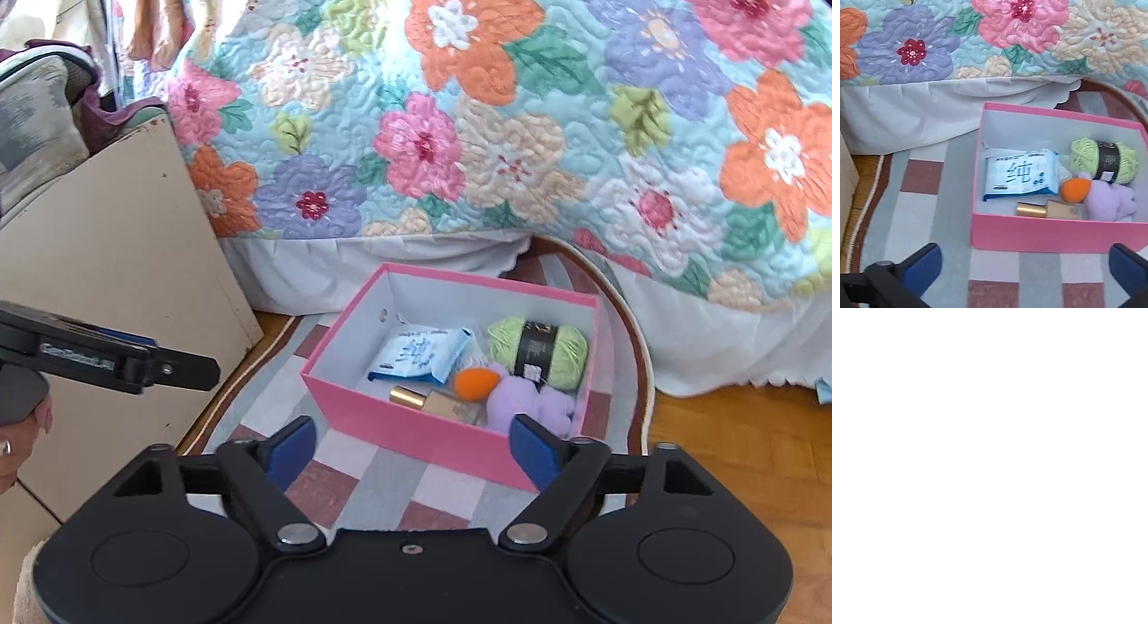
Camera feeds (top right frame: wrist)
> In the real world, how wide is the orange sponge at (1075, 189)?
approximately 5 cm
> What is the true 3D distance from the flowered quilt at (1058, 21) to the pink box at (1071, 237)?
approximately 32 cm
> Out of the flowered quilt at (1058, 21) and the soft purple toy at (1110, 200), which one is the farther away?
the soft purple toy
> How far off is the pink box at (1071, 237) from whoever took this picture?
approximately 38 cm
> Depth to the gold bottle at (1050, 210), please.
approximately 43 cm
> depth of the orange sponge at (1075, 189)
approximately 45 cm
